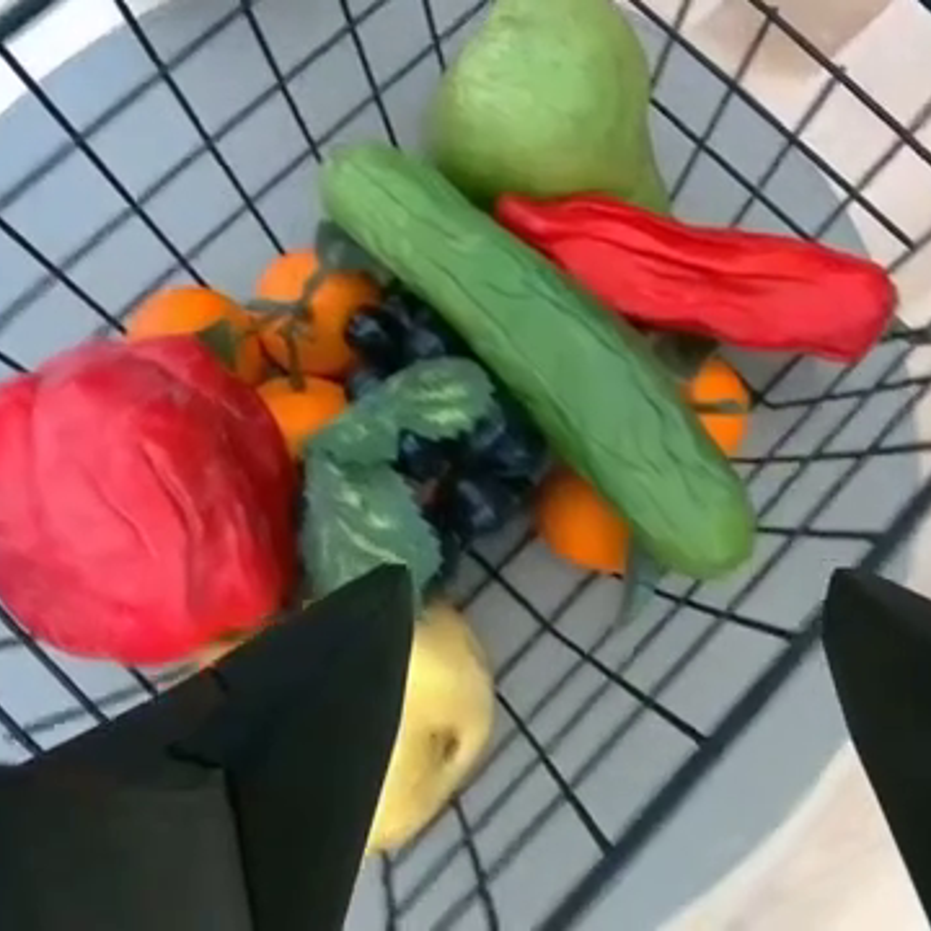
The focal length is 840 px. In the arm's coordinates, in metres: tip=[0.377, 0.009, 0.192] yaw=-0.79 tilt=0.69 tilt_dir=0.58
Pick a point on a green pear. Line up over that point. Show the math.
Green pear: at (536, 96)
Going straight down, the gripper lands at: (494, 692)
Gap right in the picture ~ 0.003 m
Gap up in the picture ~ 0.165 m
Picture right, in the arm's axes = (cos(yaw), sin(yaw)) = (cos(-0.79), sin(-0.79)) = (0.704, -0.710)
Picture up, in the arm's axes = (-sin(yaw), cos(yaw)) = (0.710, 0.704)
Move = gap right * picture right + gap up * picture up = 0.003 * (0.704, -0.710) + 0.165 * (0.710, 0.704) = (0.119, 0.114) m
New position = tip + move = (0.377, 0.009) + (0.119, 0.114) = (0.496, 0.123) m
Distance to move = sqrt(0.119**2 + 0.114**2) = 0.165 m
Lined up already (within 0.02 m)? 0.165 >= 0.02, so no
